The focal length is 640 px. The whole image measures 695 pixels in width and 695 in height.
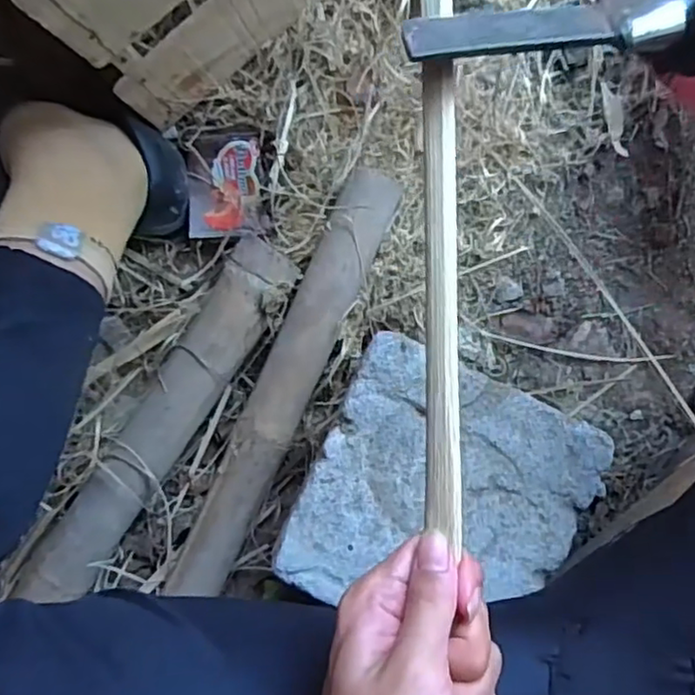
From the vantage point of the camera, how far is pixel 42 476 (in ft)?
1.25

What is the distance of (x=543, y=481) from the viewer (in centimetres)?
44.4

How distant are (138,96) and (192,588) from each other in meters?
0.39

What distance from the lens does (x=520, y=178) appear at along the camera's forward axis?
0.53 meters

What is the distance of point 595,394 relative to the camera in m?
0.54

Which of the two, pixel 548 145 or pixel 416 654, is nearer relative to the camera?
pixel 416 654

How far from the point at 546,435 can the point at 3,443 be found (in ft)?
1.11

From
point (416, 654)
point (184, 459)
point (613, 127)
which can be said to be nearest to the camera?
point (416, 654)

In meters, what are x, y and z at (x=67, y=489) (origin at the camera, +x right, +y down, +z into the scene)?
(-0.240, 0.123, 0.561)

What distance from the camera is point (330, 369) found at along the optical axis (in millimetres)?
539

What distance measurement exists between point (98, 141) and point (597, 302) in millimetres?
415

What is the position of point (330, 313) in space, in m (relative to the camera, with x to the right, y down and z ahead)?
(-0.013, -0.028, 0.526)

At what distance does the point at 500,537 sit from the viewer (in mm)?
442

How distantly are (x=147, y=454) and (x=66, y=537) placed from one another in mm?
100

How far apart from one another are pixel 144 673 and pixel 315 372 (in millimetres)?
283

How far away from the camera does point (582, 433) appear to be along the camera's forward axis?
446mm

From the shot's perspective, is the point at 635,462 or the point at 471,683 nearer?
the point at 471,683

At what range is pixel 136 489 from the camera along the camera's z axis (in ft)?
1.75

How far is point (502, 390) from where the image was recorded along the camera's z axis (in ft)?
1.48

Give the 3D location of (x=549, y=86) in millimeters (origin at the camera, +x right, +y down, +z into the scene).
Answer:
(166, -214, 527)

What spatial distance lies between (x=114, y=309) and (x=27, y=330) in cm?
21.7

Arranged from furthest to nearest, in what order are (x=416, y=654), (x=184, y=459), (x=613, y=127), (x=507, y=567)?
(x=184, y=459) → (x=613, y=127) → (x=507, y=567) → (x=416, y=654)

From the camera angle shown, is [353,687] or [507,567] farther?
[507,567]
